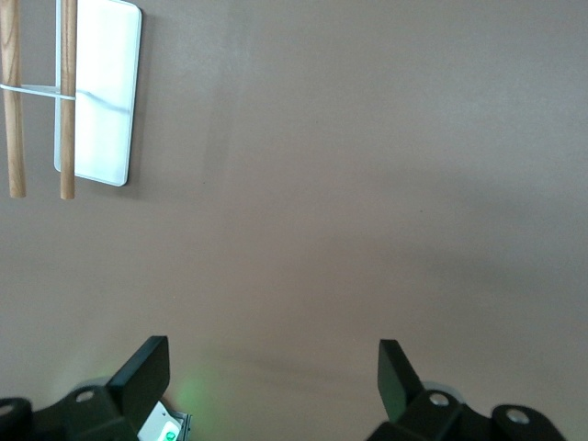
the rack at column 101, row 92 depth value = 0.482 m
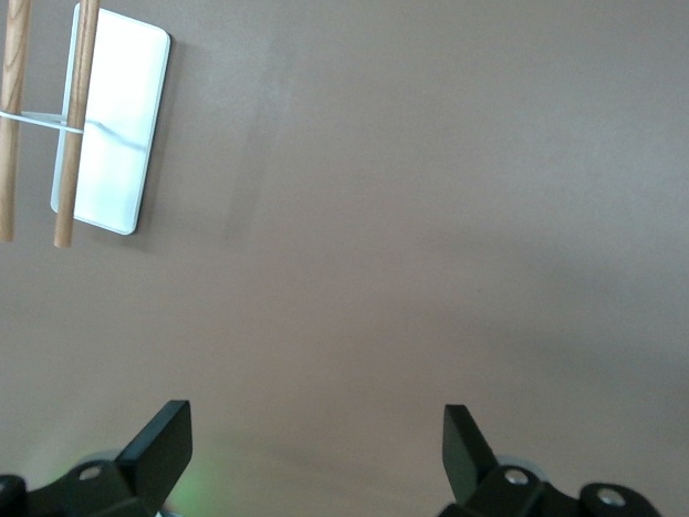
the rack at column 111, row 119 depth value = 0.499 m
